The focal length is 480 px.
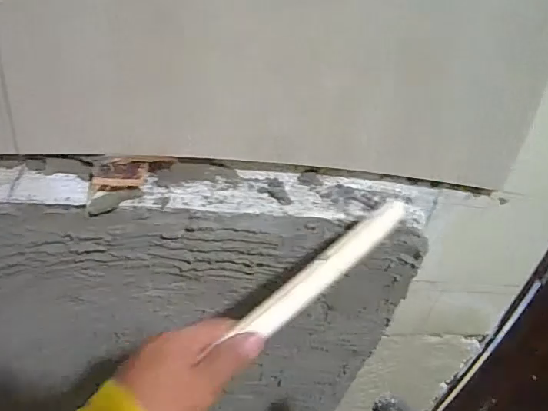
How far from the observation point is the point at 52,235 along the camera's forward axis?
0.464 metres

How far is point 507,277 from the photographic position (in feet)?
2.149

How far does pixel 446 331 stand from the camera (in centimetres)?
73.4

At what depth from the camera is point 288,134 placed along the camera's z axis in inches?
18.50

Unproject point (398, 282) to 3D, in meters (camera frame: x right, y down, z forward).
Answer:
(0.147, 0.087, 0.542)

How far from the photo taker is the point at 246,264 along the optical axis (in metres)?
0.500

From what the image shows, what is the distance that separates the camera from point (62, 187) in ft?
1.526

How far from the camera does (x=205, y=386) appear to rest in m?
0.319

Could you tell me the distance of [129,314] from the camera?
547mm

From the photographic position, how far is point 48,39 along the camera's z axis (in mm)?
382

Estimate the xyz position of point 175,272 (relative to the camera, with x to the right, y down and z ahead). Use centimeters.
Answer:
(-10.7, 7.2, 50.6)

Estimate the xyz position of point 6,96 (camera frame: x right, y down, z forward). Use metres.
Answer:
(-0.256, -0.117, 0.409)
